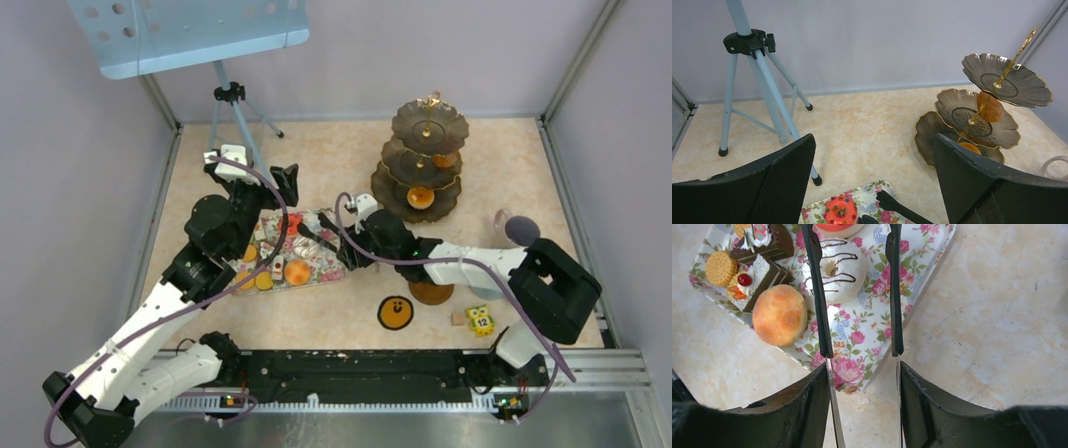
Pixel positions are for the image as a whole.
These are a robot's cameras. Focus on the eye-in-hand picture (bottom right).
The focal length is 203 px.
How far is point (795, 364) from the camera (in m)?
0.24
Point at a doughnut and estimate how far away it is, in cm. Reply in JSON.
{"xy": [843, 269], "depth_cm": 19.6}
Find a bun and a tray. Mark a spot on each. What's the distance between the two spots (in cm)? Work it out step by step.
Bun: at (780, 315), depth ≈ 20.8 cm
Tray: at (873, 317), depth ≈ 21.8 cm
Offset in the image plane ≈ 9.6 cm
Depth offset = 21.8 - 20.8 = 1.0 cm
Total distance = sqrt(offset in the image plane^2 + depth offset^2) = sqrt(9.6^2 + 1.0^2) = 9.7 cm
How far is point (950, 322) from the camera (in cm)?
20.1
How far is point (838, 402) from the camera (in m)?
0.22
